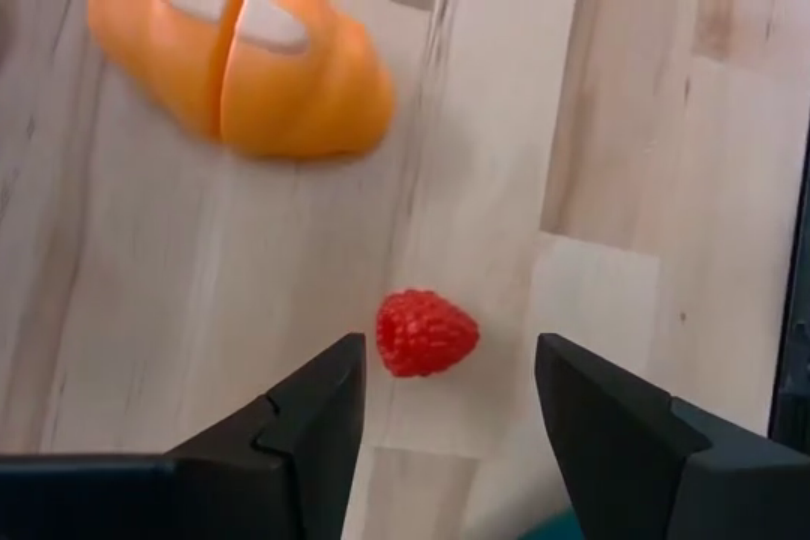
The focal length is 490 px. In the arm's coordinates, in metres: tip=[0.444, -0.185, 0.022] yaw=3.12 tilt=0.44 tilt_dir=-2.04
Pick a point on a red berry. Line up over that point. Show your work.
Red berry: pixel (428, 332)
Where the gripper would land: (446, 353)
Gap right in the picture ≈ -0.005 m
Gap up in the picture ≈ 0.006 m
Picture right, in the arm's axes = (cos(yaw), sin(yaw)) = (cos(3.12), sin(3.12)) = (-1.000, 0.022)
Picture up, in the arm's axes = (-sin(yaw), cos(yaw)) = (-0.022, -1.000)
Move = gap right × picture right + gap up × picture up = -0.005 × (-1.000, 0.022) + 0.006 × (-0.022, -1.000) = (0.005, -0.006) m
Target = tip + move = (0.444, -0.185) + (0.005, -0.006) = (0.449, -0.191) m
Length of the move = √(0.005² + (-0.006)²) = 0.008 m
Lined up to begin with (within 0.02 m)? 0.008 < 0.02, so yes
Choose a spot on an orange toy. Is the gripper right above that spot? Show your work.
Orange toy: pixel (260, 68)
Where the gripper would land: (446, 353)
Gap right in the picture ≈ -0.043 m
Gap up in the picture ≈ 0.063 m
Picture right, in the arm's axes = (cos(yaw), sin(yaw)) = (cos(3.12), sin(3.12)) = (-1.000, 0.022)
Picture up, in the arm's axes = (-sin(yaw), cos(yaw)) = (-0.022, -1.000)
Move = gap right × picture right + gap up × picture up = -0.043 × (-1.000, 0.022) + 0.063 × (-0.022, -1.000) = (0.042, -0.064) m
Target = tip + move = (0.444, -0.185) + (0.042, -0.064) = (0.486, -0.249) m
Length of the move = √(0.042² + (-0.064)²) = 0.077 m
Lined up (within 0.02 m)? 0.077 ≥ 0.02, so no
